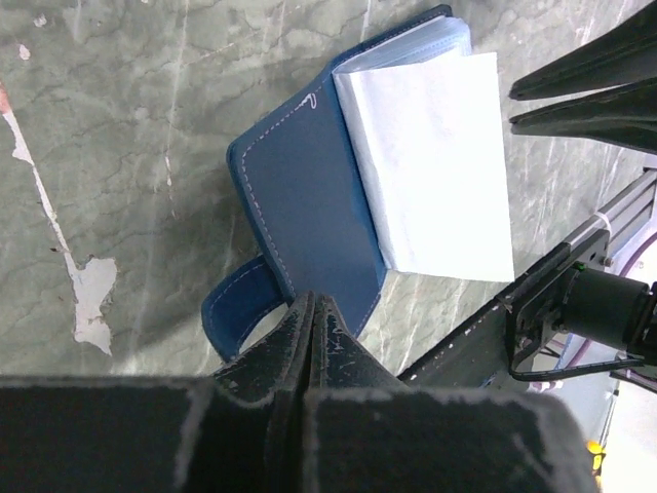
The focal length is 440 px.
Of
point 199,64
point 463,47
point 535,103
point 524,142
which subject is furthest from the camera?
point 524,142

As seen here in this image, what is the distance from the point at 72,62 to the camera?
0.399 feet

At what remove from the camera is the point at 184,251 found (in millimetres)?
157

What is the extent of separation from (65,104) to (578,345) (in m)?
0.518

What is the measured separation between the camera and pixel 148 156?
141 millimetres

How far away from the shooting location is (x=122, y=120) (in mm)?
133

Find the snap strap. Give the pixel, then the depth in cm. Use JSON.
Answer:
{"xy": [235, 308], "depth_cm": 14.5}

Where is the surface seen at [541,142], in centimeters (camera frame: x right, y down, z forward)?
(15.7, -7.7, 32.3)

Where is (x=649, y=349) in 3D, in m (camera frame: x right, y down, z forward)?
(0.253, 0.081, 0.341)

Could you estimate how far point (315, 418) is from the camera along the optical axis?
0.107ft

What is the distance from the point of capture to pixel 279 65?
0.164 meters

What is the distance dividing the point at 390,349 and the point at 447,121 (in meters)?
0.143

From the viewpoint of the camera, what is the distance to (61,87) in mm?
121

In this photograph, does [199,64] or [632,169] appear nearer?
[199,64]

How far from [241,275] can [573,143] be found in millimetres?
333

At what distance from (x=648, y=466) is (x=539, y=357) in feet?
2.367

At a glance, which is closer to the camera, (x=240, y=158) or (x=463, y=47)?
(x=240, y=158)

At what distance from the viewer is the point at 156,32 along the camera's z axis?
13.4 centimetres
